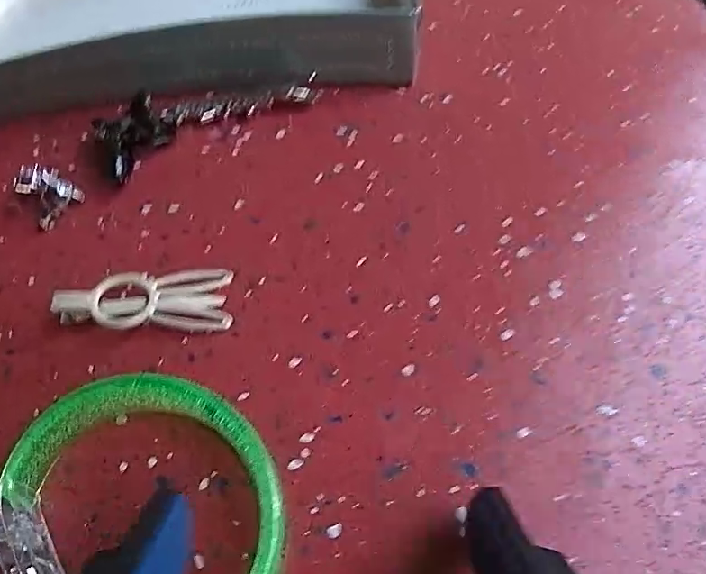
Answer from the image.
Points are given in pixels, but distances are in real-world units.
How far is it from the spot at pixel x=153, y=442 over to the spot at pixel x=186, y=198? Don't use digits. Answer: Nine centimetres.
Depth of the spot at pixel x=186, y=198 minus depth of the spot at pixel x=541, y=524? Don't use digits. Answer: Seven centimetres.
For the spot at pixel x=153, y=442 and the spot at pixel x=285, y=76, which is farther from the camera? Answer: The spot at pixel x=285, y=76.
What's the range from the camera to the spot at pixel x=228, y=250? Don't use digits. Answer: Eighteen centimetres.
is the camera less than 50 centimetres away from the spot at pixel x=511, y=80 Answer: Yep.
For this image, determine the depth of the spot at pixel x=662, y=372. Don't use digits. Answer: Fifteen centimetres.
